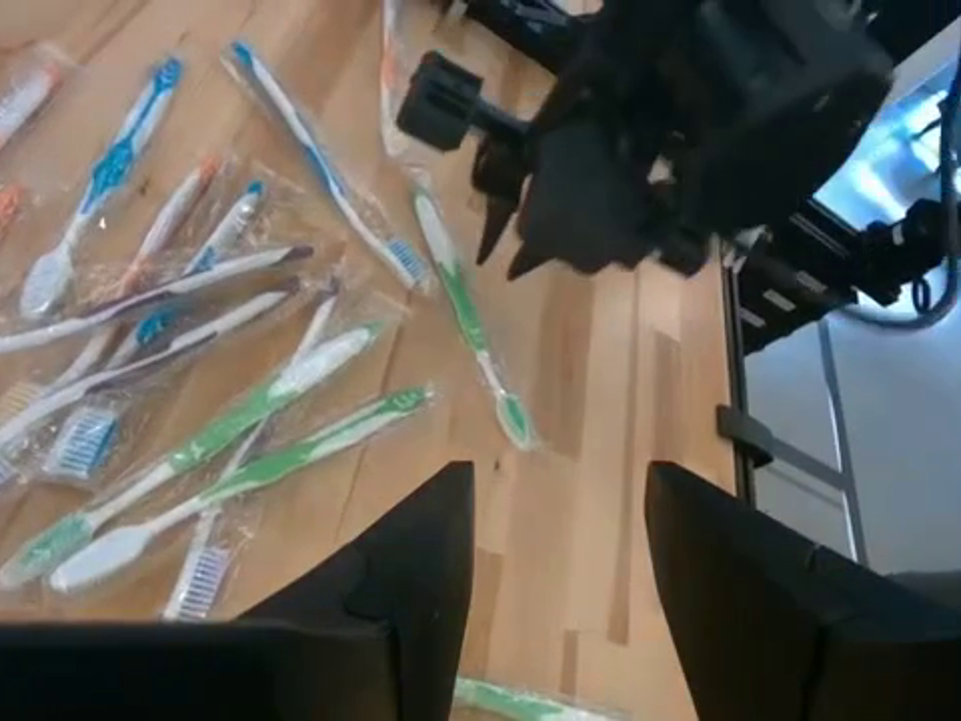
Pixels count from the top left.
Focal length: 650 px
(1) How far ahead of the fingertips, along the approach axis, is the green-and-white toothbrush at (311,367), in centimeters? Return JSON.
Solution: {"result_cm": 20.0}
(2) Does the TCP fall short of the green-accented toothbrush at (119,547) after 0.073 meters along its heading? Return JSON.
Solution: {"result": true}
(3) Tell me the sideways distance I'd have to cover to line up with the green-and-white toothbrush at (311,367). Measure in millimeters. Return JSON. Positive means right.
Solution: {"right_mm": -109}
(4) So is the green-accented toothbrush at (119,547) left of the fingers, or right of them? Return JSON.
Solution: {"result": "left"}
